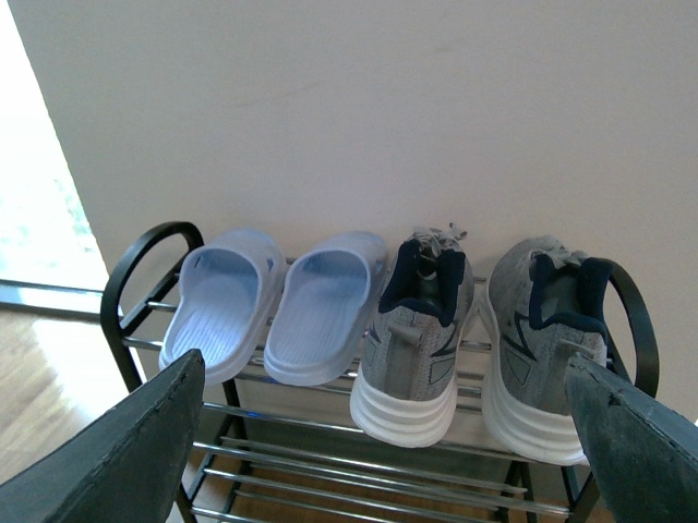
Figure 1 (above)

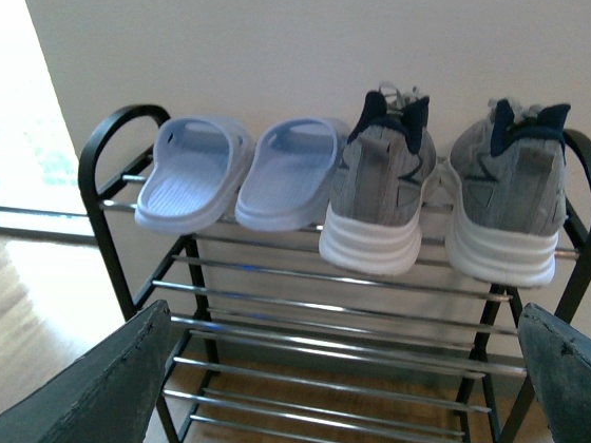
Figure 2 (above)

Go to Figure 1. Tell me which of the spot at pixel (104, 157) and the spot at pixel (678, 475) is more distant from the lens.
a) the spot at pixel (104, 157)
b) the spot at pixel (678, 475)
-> a
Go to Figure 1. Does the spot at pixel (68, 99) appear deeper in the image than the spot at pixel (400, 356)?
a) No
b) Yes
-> b
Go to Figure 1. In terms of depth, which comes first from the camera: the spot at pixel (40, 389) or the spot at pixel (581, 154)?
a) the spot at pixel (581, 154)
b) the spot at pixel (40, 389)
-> a
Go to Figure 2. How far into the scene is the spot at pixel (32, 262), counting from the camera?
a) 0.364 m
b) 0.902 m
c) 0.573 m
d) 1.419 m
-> d
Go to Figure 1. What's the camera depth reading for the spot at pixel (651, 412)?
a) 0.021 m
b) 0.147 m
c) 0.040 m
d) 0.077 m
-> d
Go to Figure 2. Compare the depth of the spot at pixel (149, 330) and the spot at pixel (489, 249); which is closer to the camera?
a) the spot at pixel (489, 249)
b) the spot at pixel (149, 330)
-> b
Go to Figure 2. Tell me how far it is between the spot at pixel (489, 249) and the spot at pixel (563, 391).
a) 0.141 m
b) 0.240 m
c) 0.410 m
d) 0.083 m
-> b
